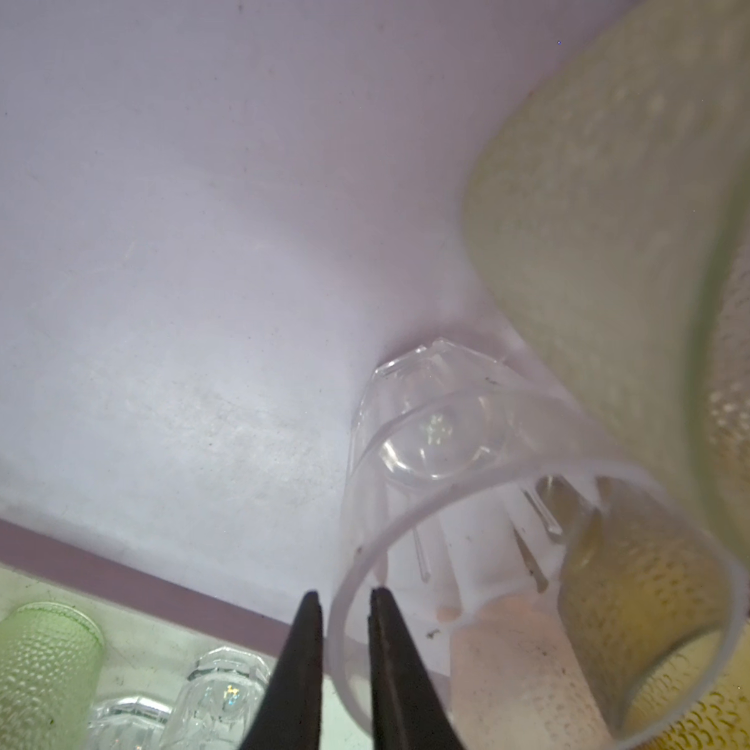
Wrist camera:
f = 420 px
On the wrist camera, does the arm need to shift up or down to be pointed dead at the tray at (89, 227)? Tell me briefly.
Shift up.
Moving forward 200 millimetres along where it's aimed, does the hand stay short of the tray at (89, 227)?
No.
Do I correct left or right to get aligned with the tray at (89, 227)? Tell me briefly.
I'm going with left.
